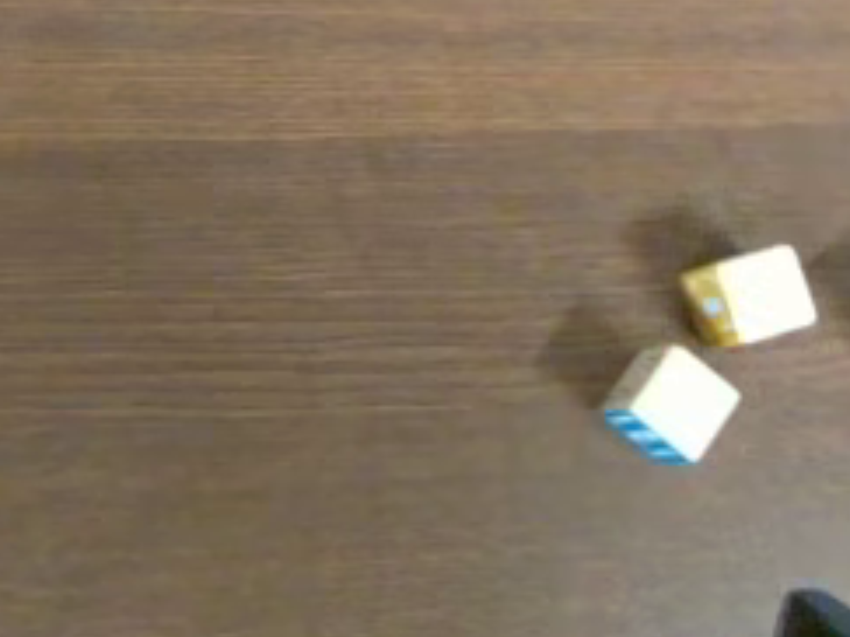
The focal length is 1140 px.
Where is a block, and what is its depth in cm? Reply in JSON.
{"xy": [669, 400], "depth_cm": 40.0}
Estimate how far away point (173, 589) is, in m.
0.40
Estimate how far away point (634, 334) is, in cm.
43.8
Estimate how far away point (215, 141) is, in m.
0.43
